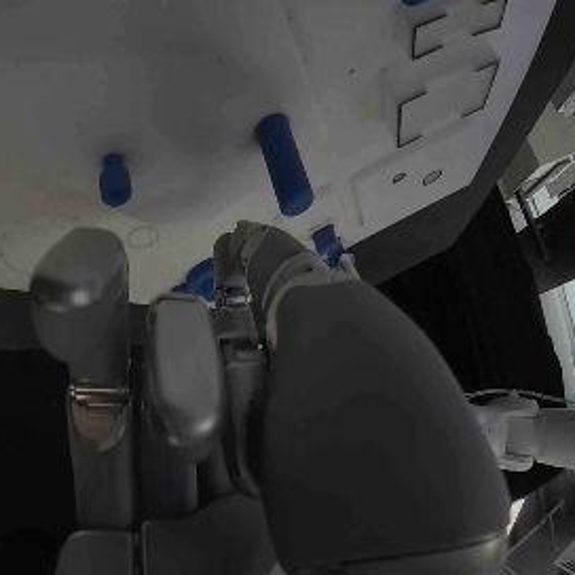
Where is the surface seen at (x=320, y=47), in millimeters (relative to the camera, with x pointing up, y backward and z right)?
(88, -113, 15)

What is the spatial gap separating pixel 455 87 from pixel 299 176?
10.5 cm

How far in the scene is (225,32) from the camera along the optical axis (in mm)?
81

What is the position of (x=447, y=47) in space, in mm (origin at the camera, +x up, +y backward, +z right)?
(98, -113, 79)

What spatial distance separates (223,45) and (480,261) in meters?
1.75

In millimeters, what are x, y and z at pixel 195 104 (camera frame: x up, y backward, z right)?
(58, -100, -35)

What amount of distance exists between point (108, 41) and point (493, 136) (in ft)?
1.04

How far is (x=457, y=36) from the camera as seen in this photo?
108 millimetres

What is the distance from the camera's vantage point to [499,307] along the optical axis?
4.442 feet

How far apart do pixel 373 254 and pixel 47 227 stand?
0.44 meters

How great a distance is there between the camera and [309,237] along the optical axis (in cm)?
28.0

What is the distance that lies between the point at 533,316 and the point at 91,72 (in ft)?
6.06

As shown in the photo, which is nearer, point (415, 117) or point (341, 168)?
point (415, 117)

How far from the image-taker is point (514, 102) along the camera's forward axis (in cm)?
19.3

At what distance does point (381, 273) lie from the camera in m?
0.65

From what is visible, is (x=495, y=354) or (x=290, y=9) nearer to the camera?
(x=290, y=9)

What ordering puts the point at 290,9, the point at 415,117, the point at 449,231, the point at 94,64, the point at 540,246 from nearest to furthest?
the point at 94,64, the point at 290,9, the point at 415,117, the point at 449,231, the point at 540,246

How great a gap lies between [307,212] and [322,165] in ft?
0.15

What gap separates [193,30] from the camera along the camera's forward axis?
0.248ft

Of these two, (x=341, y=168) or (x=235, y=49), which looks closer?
(x=235, y=49)

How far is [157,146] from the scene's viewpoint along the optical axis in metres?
0.11

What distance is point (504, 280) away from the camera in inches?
52.67

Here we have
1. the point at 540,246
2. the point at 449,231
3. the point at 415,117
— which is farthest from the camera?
the point at 540,246
